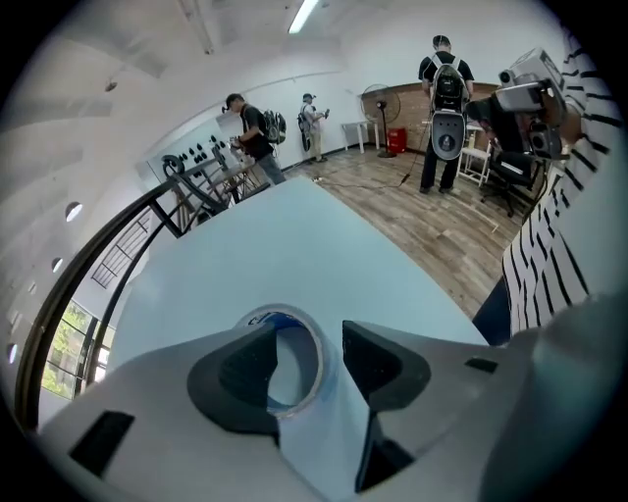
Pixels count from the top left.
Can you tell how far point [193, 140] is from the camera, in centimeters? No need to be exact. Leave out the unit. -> 357
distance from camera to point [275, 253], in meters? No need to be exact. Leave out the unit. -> 0.26
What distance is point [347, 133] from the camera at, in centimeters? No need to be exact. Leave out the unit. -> 342
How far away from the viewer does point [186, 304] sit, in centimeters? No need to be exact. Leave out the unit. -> 24
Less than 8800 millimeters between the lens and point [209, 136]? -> Yes
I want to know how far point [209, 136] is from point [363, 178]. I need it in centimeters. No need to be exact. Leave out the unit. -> 539
